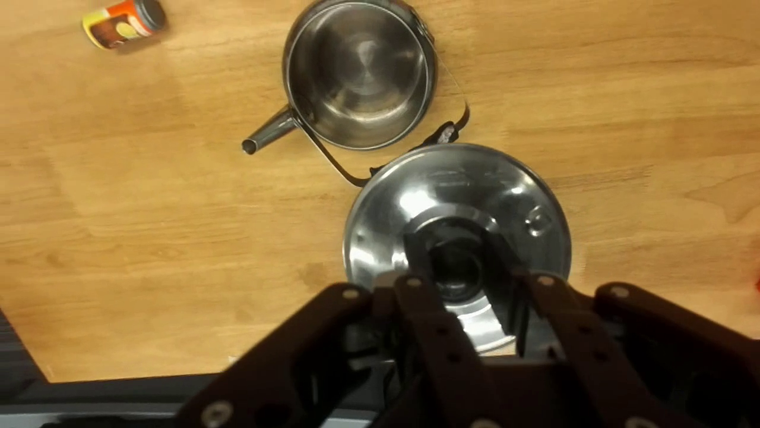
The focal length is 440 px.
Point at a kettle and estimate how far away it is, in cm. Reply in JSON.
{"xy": [360, 72], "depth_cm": 36.7}
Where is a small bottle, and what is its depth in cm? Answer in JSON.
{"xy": [122, 24], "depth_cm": 33.6}
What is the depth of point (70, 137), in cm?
41.2
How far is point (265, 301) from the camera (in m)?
0.495
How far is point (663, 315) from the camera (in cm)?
10.9
